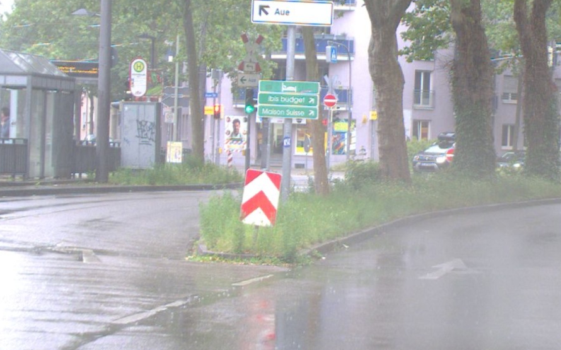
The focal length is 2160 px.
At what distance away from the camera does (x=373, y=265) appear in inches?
1407

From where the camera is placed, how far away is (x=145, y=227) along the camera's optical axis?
116ft

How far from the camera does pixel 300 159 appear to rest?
1199 inches

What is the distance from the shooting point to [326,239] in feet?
105

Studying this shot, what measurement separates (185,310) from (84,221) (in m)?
5.92

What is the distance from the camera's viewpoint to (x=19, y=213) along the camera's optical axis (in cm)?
3701

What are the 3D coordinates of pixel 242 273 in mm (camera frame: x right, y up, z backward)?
(-521, -1374, -30254)

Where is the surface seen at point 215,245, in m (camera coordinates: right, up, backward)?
(-0.96, -1.04, -31.92)

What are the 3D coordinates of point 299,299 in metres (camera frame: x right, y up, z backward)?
(0.26, -1.75, -30.41)

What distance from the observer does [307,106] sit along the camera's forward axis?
35627 mm

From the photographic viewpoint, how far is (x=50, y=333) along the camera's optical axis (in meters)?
16.9

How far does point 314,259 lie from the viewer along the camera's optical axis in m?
29.9

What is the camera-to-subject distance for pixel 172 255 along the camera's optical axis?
30.4 metres
